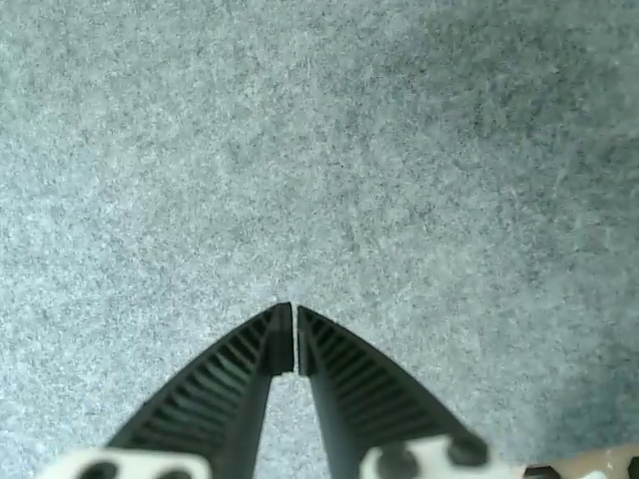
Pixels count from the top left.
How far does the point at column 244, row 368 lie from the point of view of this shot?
10.4 centimeters
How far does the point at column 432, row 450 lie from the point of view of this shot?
7.6 centimeters
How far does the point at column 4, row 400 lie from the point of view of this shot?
33.2 centimeters
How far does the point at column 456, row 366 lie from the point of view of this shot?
25.5 centimeters
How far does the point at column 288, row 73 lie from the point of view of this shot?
25.1 centimeters
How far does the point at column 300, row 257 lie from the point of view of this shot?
26.6 centimeters
